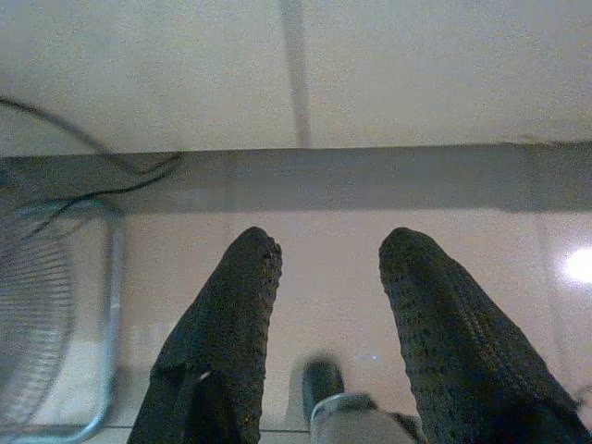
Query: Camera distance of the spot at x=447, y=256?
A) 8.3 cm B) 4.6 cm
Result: A
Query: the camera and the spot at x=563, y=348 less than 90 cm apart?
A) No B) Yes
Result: B
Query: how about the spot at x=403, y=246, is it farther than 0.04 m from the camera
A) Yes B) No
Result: A
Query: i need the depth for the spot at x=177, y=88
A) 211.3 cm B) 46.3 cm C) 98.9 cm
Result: B
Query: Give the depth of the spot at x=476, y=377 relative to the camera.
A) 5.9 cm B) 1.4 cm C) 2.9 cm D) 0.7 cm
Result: A
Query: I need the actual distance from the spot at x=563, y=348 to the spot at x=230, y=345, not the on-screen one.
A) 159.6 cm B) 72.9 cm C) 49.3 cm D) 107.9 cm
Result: B
